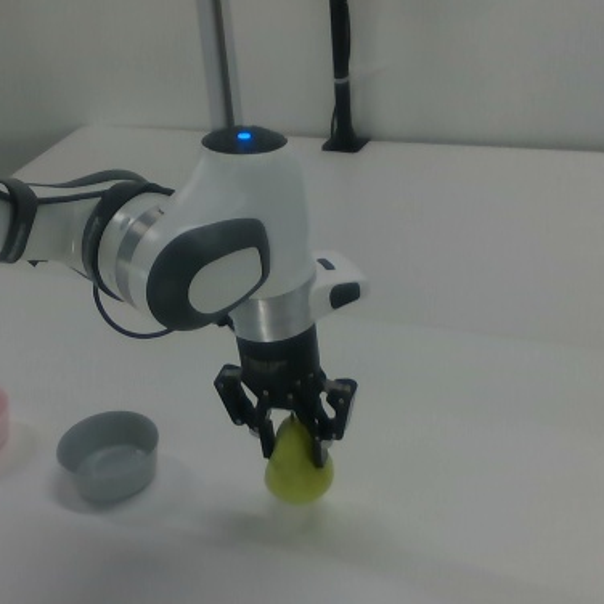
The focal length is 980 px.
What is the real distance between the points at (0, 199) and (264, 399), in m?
0.325
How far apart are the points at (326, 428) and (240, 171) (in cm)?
29.7
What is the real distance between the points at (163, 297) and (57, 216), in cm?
12.2
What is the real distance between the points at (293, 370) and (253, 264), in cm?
14.7
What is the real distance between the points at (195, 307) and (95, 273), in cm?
10.2
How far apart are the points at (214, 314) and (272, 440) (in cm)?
26.7
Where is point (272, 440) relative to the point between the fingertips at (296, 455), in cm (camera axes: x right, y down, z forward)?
-2.4, -1.4, 0.6
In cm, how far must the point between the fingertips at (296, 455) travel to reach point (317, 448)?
4.0
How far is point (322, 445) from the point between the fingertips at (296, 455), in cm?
4.3
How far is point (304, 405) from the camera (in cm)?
92.2
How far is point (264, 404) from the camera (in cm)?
93.8
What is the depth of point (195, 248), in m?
0.737
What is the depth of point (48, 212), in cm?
78.6
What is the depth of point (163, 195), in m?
0.796
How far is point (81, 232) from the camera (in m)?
0.805
